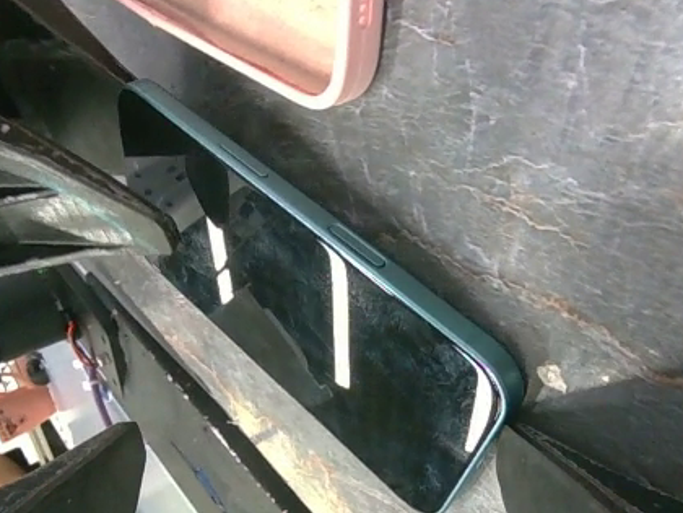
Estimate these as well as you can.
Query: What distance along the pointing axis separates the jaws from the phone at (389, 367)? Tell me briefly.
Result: 2.1 cm forward.
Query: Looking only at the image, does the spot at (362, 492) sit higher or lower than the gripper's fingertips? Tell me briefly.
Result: The spot at (362, 492) is lower in the image.
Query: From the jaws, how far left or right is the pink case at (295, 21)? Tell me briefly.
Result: Close to 0.6 cm to the left.
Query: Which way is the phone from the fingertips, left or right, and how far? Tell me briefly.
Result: For the phone: 1.7 cm to the right.
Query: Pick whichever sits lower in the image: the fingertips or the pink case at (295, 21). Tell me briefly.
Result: The fingertips are lower in the image.
